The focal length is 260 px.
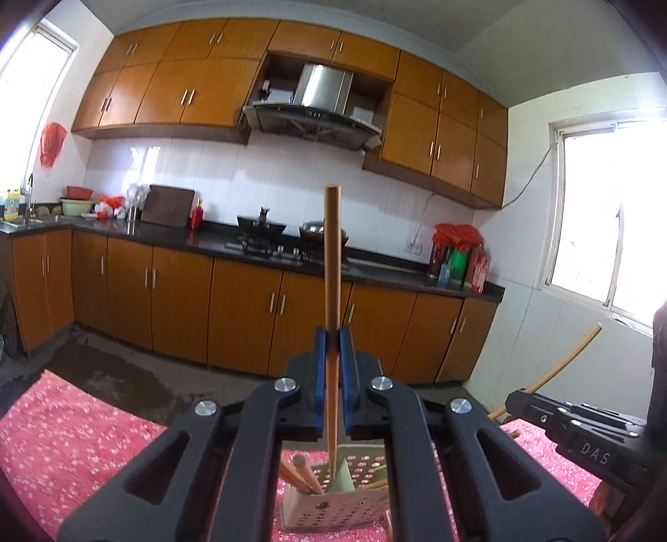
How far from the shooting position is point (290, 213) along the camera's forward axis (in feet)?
6.03

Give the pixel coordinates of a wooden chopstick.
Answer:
(332, 267)

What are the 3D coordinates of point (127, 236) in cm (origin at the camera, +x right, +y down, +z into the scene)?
(-120.0, -21.0, 114.2)

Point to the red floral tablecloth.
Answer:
[62, 429]

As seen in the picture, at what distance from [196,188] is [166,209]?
0.28m

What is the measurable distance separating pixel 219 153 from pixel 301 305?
130.8cm

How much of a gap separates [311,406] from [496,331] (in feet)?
6.64

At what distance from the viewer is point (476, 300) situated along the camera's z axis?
1.59 m

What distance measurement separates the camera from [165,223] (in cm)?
160.3

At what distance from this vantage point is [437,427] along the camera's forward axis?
0.06m

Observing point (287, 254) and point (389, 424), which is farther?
point (287, 254)

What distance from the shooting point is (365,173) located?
1.88 metres

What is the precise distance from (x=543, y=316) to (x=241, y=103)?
2350mm

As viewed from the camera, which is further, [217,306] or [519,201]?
[519,201]

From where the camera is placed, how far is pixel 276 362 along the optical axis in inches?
56.68

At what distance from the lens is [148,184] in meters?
1.59

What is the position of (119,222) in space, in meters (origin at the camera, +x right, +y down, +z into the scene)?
(-1.560, -0.366, 1.372)

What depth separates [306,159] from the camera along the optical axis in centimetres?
177.8

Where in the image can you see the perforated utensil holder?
(333, 506)

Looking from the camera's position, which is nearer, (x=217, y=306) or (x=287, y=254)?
(x=217, y=306)
